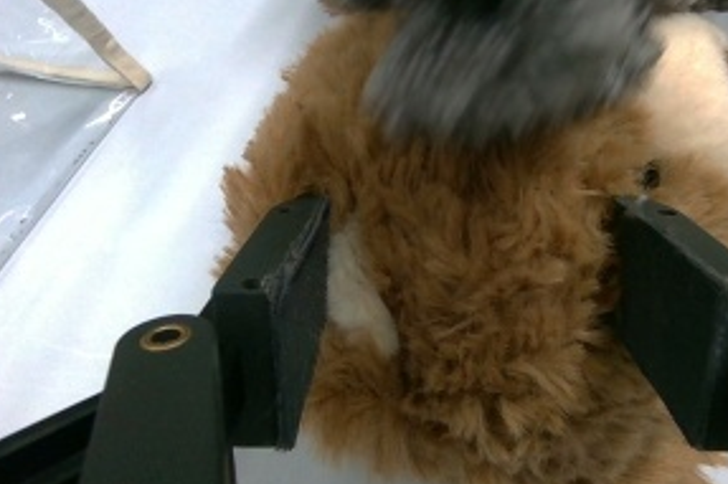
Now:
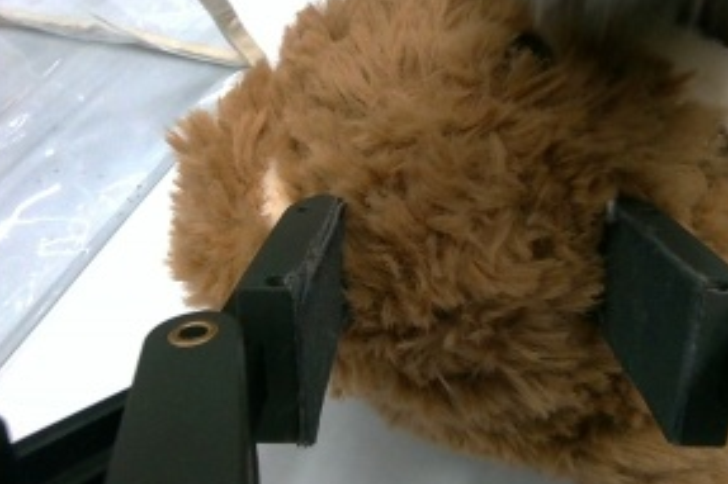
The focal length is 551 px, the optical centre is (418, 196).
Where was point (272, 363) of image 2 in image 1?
on the gripper
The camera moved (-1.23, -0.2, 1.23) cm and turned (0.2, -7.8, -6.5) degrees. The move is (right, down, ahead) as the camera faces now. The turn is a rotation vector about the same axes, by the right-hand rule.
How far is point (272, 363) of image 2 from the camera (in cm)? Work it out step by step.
Same point in image 1: it moves with the camera, so can't triangulate
Estimated depth ≈ 6.8 cm
